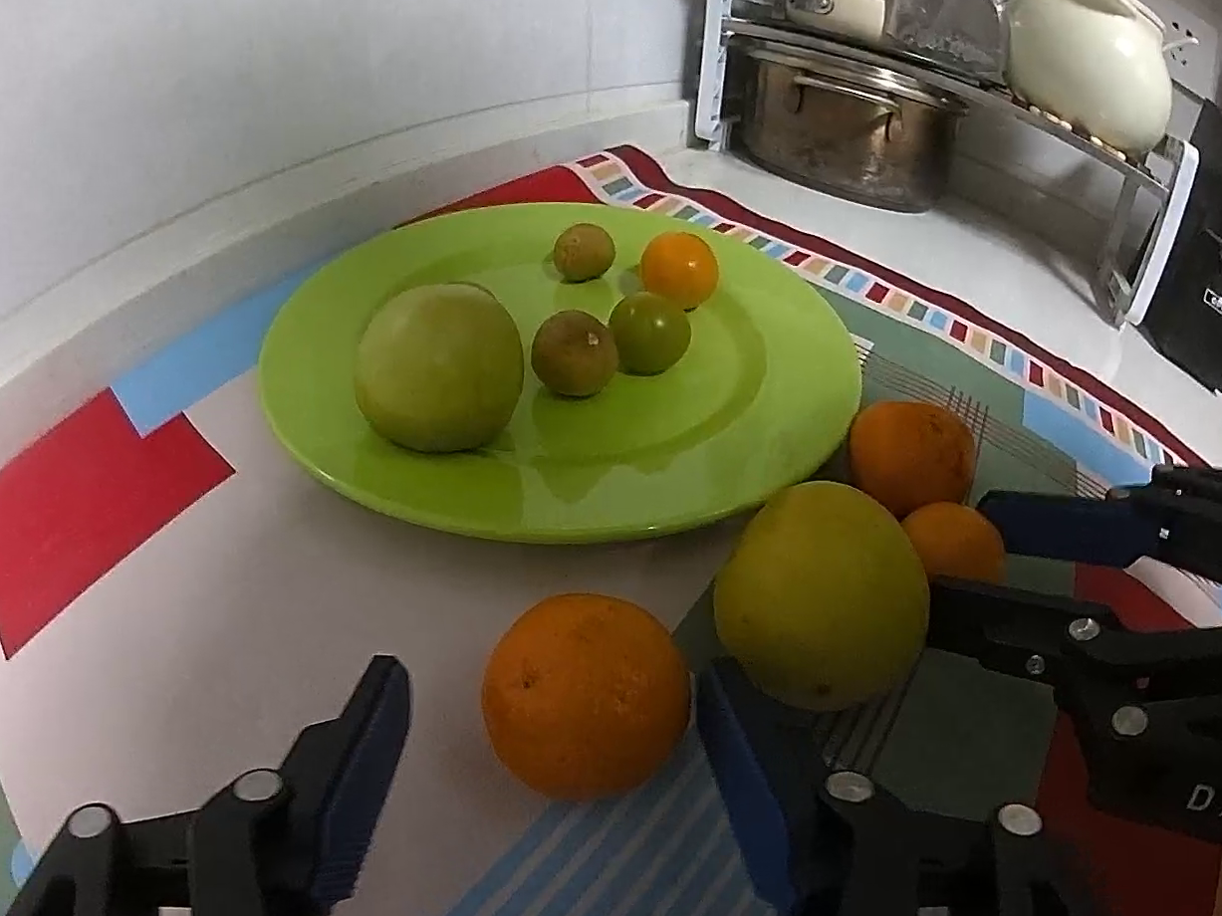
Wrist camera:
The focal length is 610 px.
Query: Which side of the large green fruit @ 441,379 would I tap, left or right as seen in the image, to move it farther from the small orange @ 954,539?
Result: right
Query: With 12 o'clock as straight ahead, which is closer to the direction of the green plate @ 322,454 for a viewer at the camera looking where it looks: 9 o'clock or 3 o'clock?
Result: 9 o'clock
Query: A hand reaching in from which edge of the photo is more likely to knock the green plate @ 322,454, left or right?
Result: left
